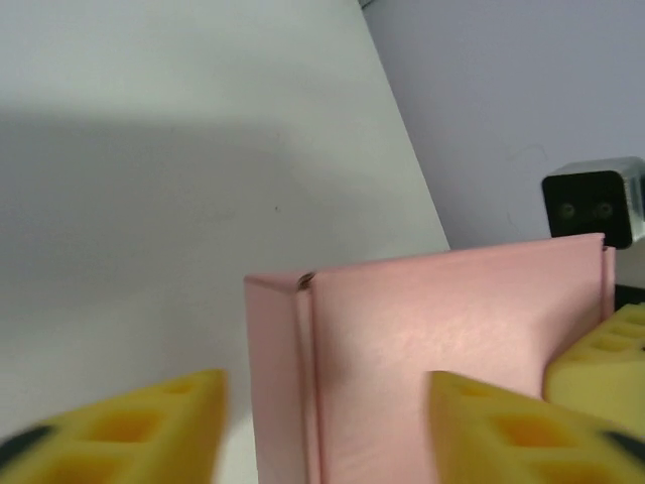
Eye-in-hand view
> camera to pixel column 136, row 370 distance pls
186 millimetres
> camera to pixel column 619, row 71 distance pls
508 millimetres
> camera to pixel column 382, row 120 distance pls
543 millimetres
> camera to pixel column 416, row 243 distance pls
512 millimetres
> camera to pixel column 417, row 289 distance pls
110 millimetres
